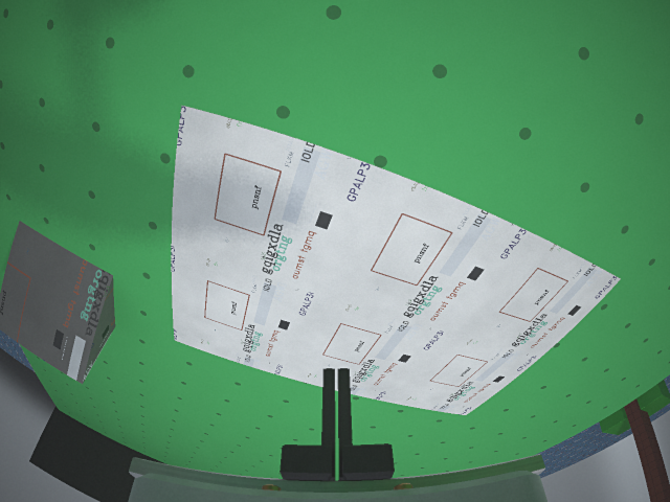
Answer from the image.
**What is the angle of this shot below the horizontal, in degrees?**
51 degrees

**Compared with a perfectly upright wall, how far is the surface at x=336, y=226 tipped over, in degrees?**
90 degrees

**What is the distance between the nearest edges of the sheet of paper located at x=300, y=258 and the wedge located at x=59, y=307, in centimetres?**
5.5 centimetres

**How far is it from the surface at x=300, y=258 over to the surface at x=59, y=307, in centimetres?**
21.8 centimetres

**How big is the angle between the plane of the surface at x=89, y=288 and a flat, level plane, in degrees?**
41 degrees

